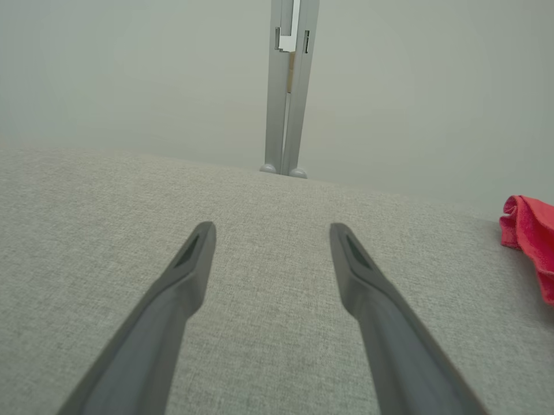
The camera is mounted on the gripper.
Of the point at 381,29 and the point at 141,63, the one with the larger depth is the point at 141,63.
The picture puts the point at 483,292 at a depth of 199 mm.
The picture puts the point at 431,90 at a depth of 504 mm.
